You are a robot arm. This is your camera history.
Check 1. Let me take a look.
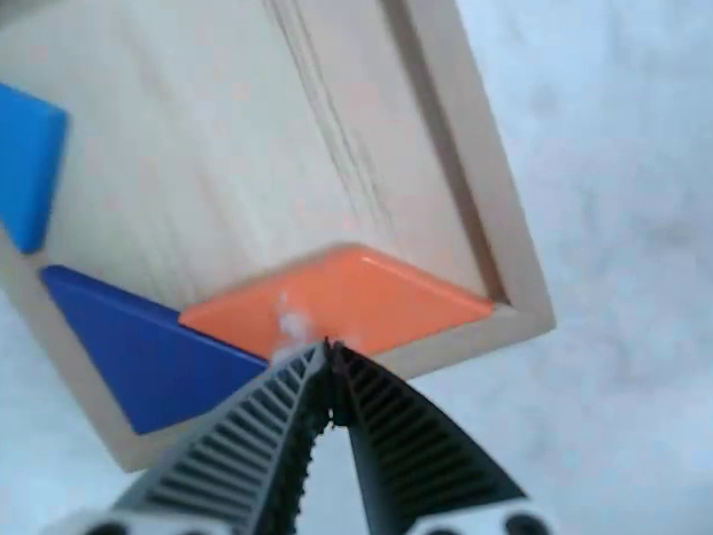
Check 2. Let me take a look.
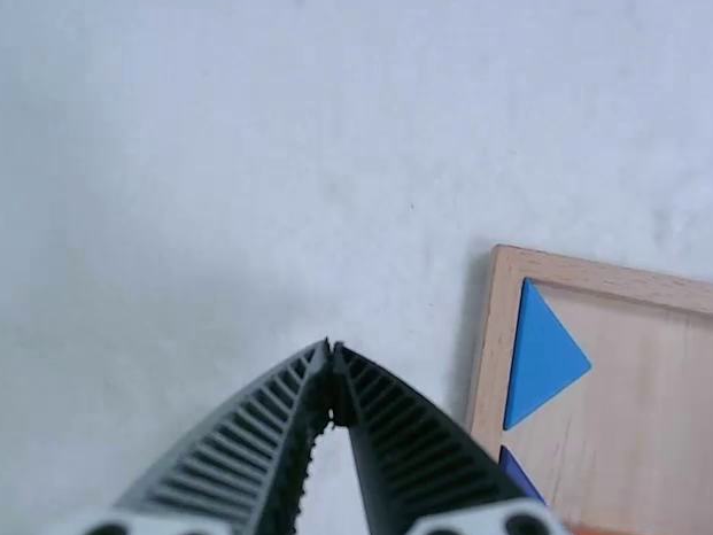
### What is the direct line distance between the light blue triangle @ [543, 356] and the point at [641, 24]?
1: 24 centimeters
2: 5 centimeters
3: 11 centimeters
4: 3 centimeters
3

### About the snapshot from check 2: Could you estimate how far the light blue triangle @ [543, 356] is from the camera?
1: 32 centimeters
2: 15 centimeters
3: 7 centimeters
2

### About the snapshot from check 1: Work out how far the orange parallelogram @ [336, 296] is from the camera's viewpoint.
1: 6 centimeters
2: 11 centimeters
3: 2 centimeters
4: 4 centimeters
2

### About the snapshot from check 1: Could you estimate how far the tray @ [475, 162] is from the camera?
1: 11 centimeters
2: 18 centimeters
1

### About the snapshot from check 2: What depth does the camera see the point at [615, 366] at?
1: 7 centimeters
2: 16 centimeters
2

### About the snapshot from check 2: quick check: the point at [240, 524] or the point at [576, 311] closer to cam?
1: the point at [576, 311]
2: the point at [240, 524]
2

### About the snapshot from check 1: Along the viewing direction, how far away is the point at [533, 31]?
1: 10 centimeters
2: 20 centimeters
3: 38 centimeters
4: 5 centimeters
1

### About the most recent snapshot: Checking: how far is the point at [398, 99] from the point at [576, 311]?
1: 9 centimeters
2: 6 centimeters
1

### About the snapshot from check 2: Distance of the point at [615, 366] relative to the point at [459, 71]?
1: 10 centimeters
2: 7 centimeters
1

